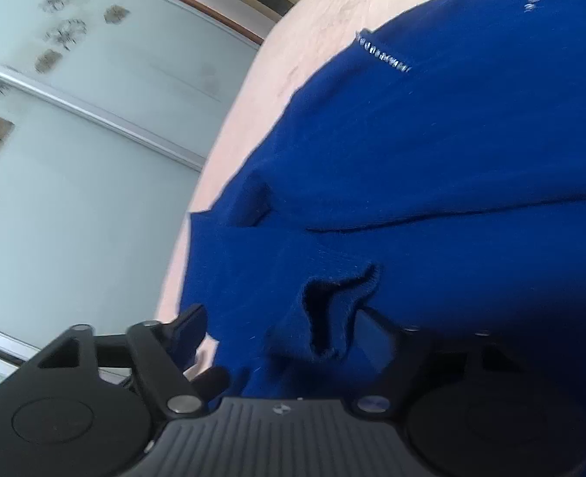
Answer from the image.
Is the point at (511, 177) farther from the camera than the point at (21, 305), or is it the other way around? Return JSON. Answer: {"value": "point at (21, 305)"}
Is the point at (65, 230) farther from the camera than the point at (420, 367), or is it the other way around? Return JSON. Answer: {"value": "point at (65, 230)"}
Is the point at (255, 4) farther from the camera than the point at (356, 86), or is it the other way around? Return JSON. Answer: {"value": "point at (255, 4)"}
